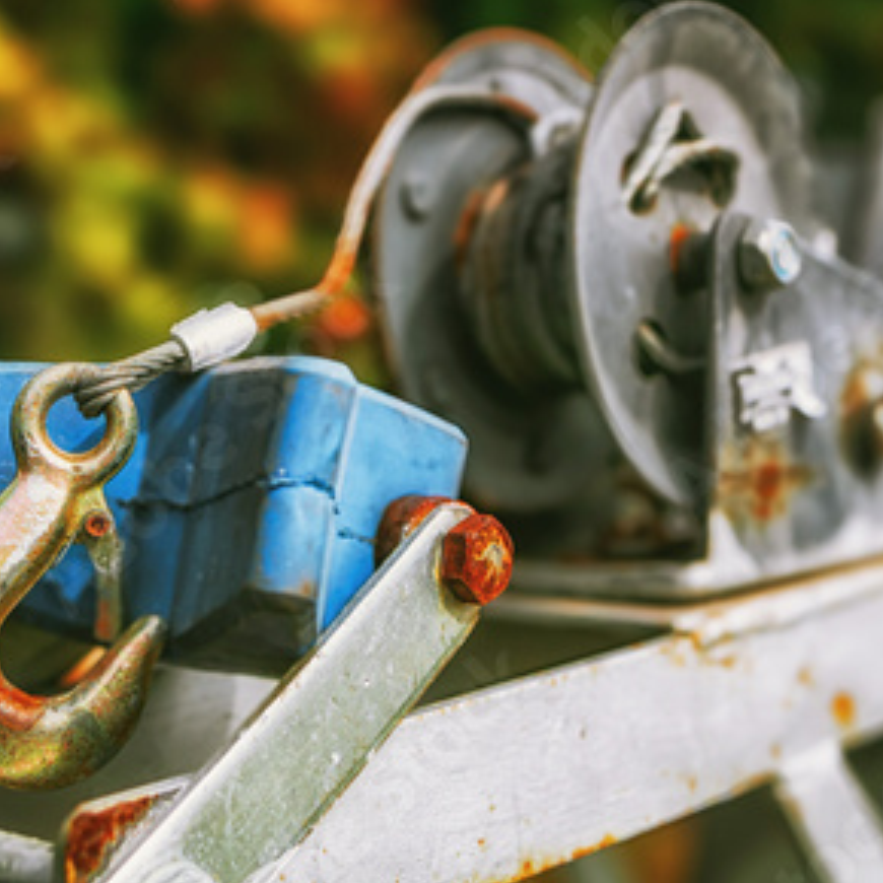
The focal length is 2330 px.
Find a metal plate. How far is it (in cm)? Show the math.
Pixel: (640, 242)
Edges: (640, 473), (707, 4)
Size in the image = √((707 − 640)² + (473 − 4)²) = 474 px
True size ≈ 14.0 cm
Distance from the camera = focal length × true size / size in the image = 2330 × 14.0 / 474 = 68.8 cm
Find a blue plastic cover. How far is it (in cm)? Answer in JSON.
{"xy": [184, 491], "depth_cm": 57.1}
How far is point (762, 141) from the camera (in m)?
0.737
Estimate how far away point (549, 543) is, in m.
0.761
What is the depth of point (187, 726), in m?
0.629
